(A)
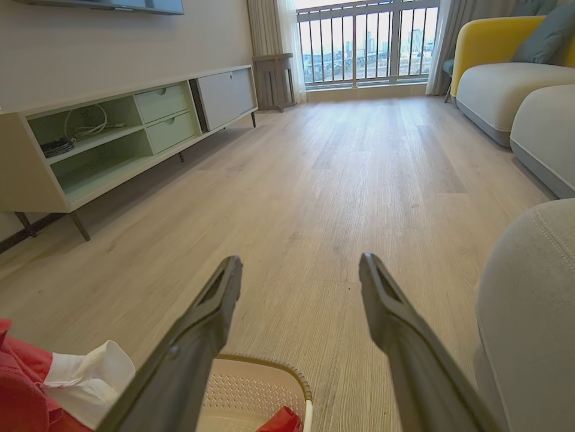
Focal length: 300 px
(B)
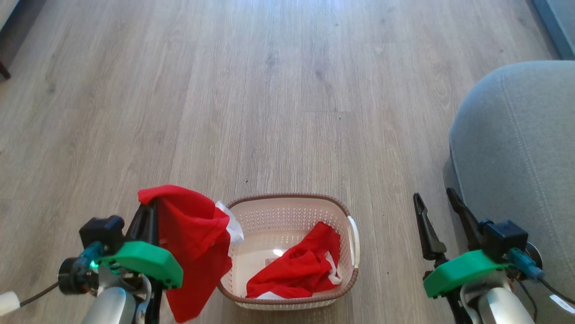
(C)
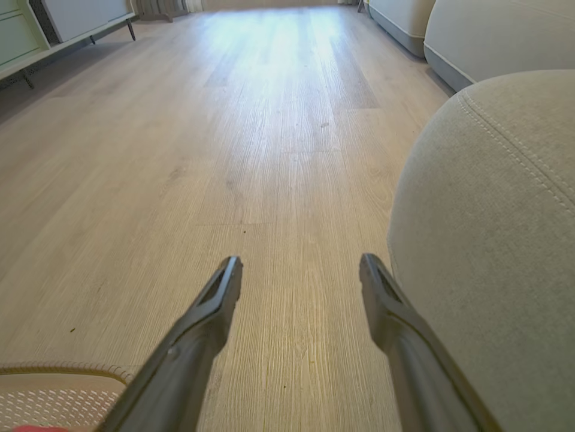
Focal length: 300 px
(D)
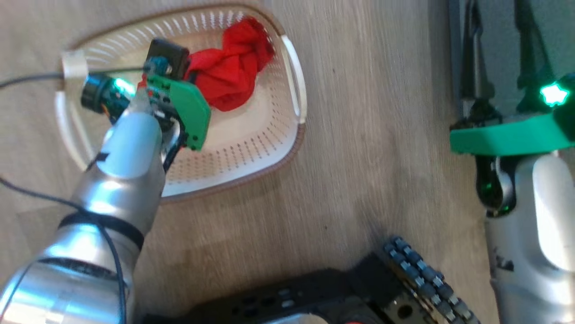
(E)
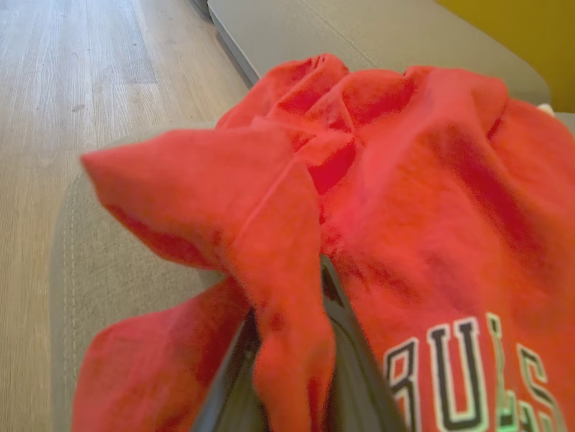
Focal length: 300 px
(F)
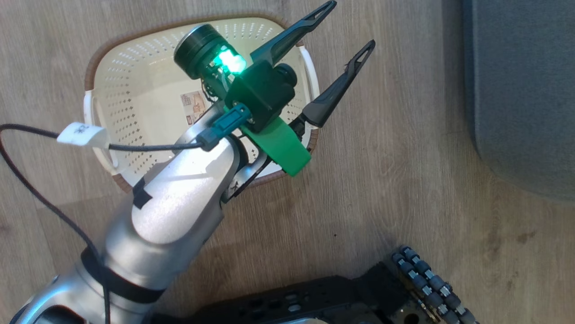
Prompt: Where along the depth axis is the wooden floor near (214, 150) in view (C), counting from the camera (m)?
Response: about 0.95 m

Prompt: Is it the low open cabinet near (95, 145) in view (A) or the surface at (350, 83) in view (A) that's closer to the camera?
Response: the low open cabinet near (95, 145) in view (A)

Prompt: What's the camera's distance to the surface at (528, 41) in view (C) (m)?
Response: about 0.71 m

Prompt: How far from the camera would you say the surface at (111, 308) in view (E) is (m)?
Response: about 0.17 m

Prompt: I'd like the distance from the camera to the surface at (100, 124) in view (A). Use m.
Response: about 1.42 m

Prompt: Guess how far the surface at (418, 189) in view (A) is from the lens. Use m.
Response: about 1.32 m

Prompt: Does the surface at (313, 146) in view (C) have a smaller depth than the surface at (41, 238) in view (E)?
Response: no

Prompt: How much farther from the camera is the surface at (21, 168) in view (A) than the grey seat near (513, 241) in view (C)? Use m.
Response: 0.87 m

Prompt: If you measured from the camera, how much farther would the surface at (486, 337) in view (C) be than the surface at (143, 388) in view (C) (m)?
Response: about 0.15 m

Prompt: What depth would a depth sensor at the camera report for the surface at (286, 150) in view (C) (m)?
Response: about 0.92 m

